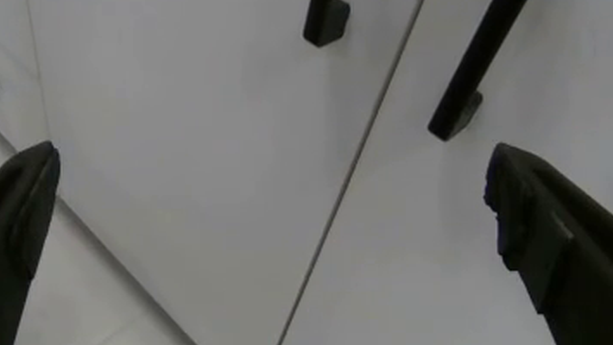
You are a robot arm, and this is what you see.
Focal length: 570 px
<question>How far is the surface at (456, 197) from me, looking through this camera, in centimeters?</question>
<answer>29.1 centimeters</answer>
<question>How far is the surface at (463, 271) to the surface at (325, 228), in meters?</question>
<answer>0.098 meters</answer>
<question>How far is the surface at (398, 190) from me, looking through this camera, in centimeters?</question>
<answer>31.5 centimeters</answer>
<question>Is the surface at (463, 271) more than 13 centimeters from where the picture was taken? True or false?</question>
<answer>true</answer>
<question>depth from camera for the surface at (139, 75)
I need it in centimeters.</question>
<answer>45.0 centimeters</answer>
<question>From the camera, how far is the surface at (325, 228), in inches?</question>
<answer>14.9 inches</answer>
